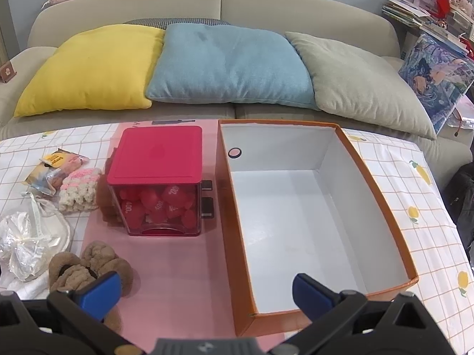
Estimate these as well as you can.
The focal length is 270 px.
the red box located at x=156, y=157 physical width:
11.8 cm.
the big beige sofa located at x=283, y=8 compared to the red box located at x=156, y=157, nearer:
The red box.
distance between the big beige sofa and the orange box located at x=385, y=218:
114.8 cm.
